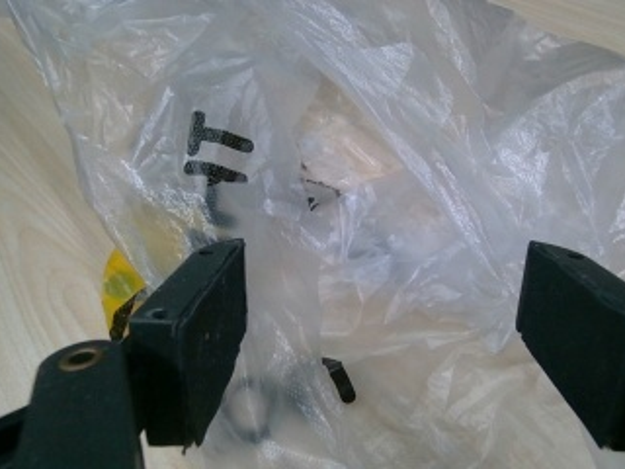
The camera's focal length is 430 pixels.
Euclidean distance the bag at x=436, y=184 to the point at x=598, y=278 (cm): 12.0
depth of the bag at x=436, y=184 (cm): 18.9
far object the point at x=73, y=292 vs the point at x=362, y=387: point at x=73, y=292
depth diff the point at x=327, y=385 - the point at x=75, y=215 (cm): -7.0
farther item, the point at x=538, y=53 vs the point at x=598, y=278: point at x=538, y=53
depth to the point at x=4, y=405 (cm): 17.9
